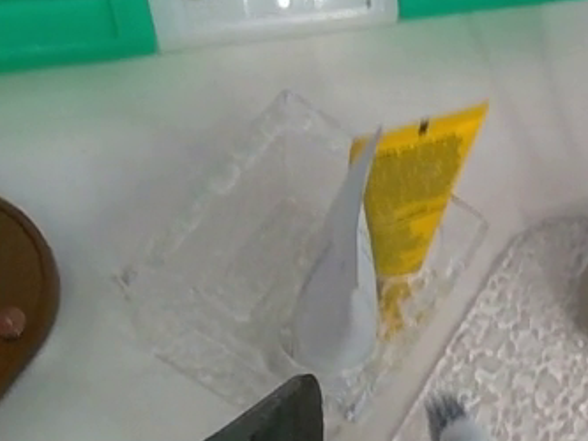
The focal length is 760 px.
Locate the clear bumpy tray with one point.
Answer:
(539, 406)

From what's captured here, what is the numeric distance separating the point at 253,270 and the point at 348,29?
0.158 meters

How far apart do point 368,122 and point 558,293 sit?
13.5cm

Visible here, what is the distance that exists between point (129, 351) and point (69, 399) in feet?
0.098

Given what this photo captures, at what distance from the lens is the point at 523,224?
0.384 meters

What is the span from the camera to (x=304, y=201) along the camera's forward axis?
384 millimetres

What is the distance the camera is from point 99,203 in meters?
0.383

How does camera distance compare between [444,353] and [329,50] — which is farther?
[329,50]

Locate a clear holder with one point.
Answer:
[203, 272]

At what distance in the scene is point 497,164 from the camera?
40.1cm

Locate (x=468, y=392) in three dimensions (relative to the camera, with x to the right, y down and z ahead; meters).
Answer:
(0.080, 0.079, 0.339)

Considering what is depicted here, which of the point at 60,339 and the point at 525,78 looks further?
the point at 525,78

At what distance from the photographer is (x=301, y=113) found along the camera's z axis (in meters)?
0.404

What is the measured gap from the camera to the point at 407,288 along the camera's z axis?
279 millimetres

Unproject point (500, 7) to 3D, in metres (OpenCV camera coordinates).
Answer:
(0.115, -0.119, 0.422)

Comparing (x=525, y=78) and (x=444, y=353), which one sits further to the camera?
(x=525, y=78)

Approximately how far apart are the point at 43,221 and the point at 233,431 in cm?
28.3

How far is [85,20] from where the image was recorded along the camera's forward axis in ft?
1.254

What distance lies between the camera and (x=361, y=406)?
0.314 meters
